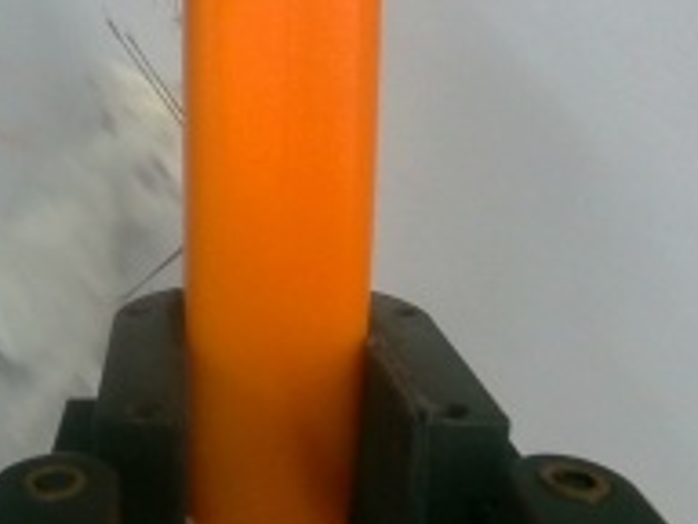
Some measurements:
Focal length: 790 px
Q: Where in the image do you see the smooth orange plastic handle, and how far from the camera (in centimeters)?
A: (281, 241), 8.8 centimetres
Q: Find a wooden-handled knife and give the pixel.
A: I can't see the wooden-handled knife here.
